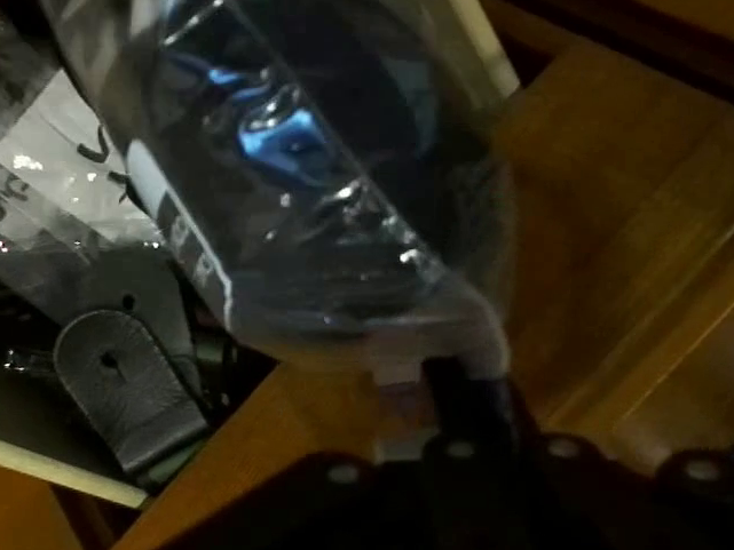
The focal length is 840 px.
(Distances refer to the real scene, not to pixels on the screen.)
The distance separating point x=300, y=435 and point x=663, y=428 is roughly 159 millimeters.
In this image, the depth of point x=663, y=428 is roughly 373 millimeters.
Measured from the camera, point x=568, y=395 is 332 millimeters away.
